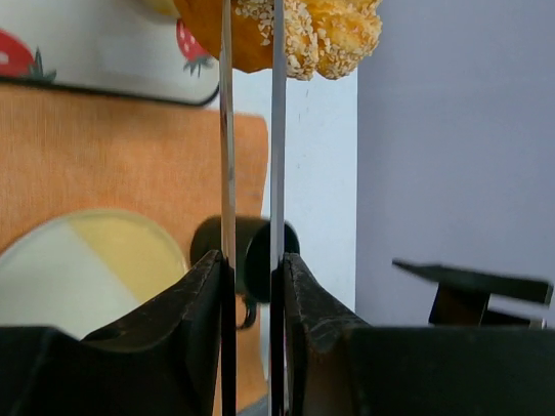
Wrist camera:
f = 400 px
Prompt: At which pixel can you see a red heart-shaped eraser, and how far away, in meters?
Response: not visible

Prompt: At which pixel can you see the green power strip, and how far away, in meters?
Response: not found

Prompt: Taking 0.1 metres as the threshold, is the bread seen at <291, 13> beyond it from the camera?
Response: yes

